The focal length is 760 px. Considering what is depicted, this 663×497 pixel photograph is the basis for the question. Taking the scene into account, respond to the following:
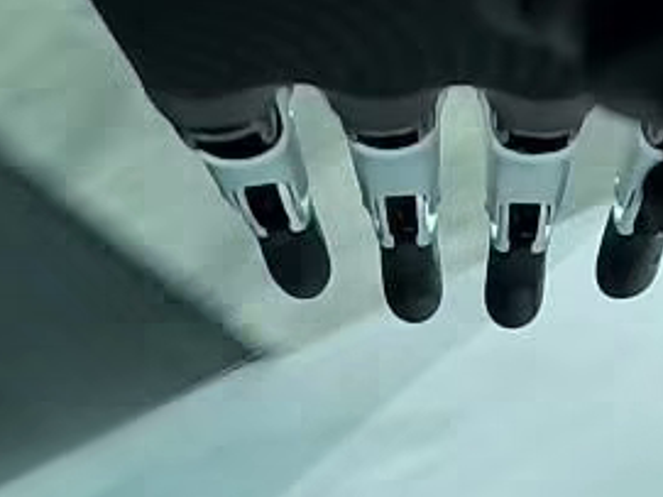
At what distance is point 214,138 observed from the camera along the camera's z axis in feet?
0.448

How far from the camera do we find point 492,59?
0.084m

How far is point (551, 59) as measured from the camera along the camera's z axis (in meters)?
0.078

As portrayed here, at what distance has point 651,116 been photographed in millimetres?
61

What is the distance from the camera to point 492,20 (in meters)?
0.073

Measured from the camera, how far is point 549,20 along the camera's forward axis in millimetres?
65
